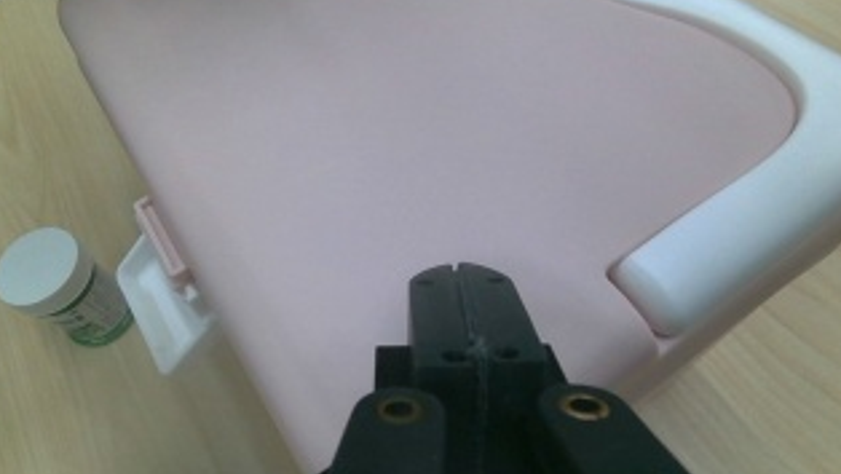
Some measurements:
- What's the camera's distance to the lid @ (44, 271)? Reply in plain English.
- Along the camera's viewing axis, the lid @ (44, 271) is 10.3 inches out.
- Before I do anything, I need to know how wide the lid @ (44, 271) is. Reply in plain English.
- The lid @ (44, 271) is approximately 1.5 inches in width.
